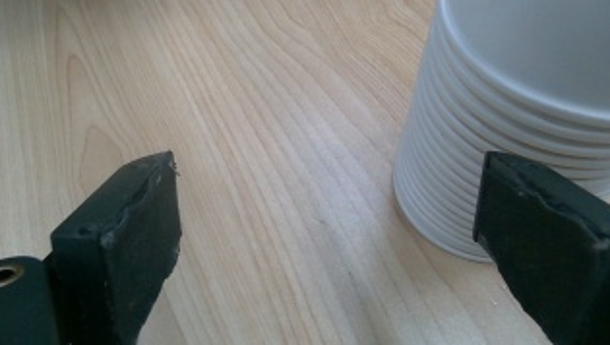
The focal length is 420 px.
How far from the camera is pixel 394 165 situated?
7.36 inches

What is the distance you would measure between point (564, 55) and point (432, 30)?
0.137 ft

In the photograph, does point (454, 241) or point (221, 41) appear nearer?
point (454, 241)

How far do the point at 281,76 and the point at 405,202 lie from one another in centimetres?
9.7

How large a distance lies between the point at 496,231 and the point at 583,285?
0.077 feet

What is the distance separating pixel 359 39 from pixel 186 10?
0.359 ft

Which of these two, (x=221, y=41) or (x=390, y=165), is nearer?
(x=390, y=165)

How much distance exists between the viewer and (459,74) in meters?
0.106

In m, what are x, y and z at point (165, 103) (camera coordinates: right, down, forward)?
(-0.074, -0.037, 0.220)

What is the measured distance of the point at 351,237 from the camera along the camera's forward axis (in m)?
0.179

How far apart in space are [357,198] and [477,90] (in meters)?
0.093

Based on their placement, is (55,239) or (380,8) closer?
(55,239)

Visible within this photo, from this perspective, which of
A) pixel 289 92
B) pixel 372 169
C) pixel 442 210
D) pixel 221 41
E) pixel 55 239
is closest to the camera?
pixel 55 239

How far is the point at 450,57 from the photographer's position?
4.25 inches

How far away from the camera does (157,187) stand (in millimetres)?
84

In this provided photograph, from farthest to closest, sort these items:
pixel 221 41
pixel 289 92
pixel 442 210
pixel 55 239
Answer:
1. pixel 221 41
2. pixel 289 92
3. pixel 442 210
4. pixel 55 239

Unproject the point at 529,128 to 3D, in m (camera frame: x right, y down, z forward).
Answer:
(0.054, -0.011, 0.102)

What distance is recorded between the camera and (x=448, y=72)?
11.2 cm

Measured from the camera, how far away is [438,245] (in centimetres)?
17.3

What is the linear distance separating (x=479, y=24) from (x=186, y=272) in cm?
14.1

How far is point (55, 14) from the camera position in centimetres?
26.2

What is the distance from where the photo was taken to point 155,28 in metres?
0.251

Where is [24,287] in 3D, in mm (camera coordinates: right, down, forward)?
(-41, 17, 60)
